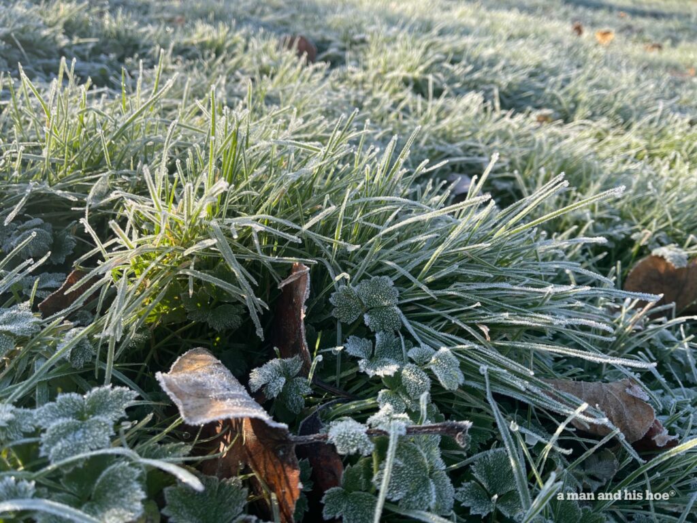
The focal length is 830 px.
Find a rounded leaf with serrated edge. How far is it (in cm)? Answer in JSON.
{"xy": [350, 437], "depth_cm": 26.0}
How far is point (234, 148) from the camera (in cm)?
32.5
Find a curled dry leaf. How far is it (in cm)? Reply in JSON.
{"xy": [619, 411], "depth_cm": 32.8}
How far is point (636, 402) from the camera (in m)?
0.329
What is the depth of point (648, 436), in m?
0.326
